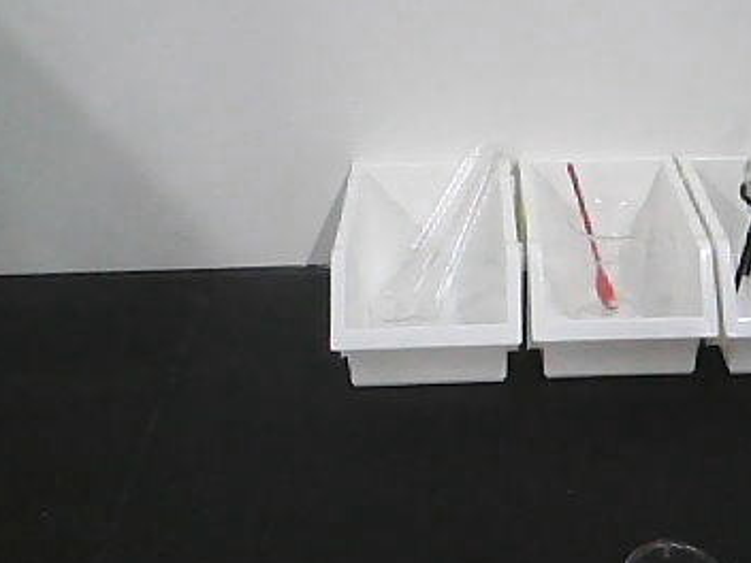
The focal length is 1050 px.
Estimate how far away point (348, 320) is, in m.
0.848
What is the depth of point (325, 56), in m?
0.975
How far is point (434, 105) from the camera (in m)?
1.008
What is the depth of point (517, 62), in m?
0.998
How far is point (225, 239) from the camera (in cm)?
105.1
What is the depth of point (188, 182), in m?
1.021
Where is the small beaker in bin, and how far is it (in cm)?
(609, 261), 99.7 cm
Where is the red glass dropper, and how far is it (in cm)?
(604, 282), 98.4 cm
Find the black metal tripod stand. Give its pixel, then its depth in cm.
(747, 254), 105.1 cm
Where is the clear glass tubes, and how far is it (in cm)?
(436, 227), 103.4 cm
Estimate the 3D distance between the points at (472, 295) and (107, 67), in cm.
40.2
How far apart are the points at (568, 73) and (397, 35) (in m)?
0.165
